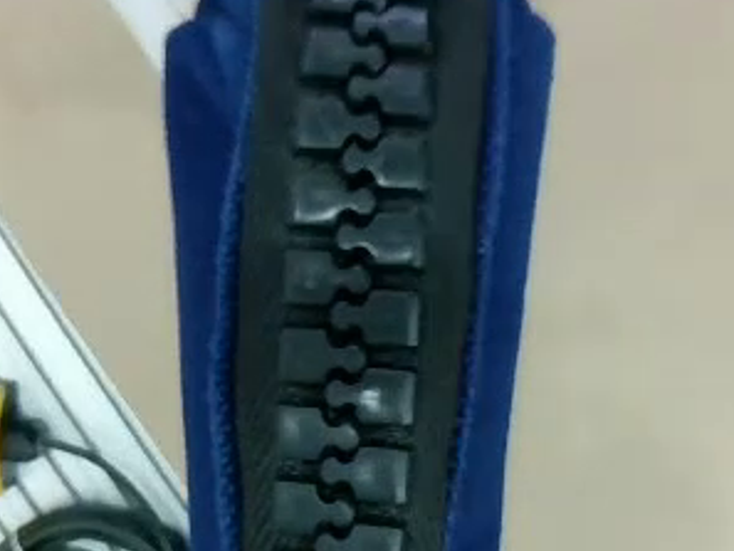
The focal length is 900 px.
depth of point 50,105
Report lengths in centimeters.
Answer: 39.9
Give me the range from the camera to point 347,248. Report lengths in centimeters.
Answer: 7.7
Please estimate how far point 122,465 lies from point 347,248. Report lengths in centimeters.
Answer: 50.8
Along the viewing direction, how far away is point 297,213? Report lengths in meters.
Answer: 0.077
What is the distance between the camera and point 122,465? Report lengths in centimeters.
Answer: 54.6
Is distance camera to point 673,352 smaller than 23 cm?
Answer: No.
